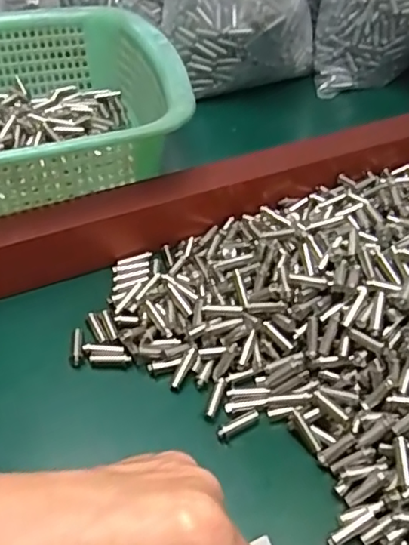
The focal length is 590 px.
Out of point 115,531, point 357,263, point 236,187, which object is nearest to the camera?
point 115,531

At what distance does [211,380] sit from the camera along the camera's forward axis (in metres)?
0.296

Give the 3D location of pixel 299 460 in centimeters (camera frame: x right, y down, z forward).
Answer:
(4.4, 8.5, 27.5)

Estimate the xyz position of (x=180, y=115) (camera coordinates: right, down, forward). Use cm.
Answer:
(-1.4, -9.0, 32.9)

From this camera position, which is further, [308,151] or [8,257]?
[308,151]

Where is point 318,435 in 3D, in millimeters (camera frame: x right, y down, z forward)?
(52, 74, 272)

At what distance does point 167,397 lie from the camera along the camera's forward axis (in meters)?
0.298

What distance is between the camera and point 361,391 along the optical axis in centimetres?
27.6

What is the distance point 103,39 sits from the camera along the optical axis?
0.472 meters

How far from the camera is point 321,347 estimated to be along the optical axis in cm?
28.7

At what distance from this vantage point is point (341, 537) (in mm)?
240

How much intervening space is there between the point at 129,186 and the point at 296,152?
110mm

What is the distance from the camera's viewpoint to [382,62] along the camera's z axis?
489 millimetres

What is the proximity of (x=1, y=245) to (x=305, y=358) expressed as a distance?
6.71 inches

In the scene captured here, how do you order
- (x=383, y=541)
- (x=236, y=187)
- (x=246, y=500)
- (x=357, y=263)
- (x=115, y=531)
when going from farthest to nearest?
1. (x=236, y=187)
2. (x=357, y=263)
3. (x=246, y=500)
4. (x=383, y=541)
5. (x=115, y=531)

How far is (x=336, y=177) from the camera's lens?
384 millimetres

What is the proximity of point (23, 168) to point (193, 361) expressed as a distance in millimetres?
140

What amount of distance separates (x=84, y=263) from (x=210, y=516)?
198 millimetres

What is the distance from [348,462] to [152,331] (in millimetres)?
117

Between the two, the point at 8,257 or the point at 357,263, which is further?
the point at 8,257

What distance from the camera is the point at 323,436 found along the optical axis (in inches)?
10.70

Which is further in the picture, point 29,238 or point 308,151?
point 308,151

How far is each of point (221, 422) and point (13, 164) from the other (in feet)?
0.570
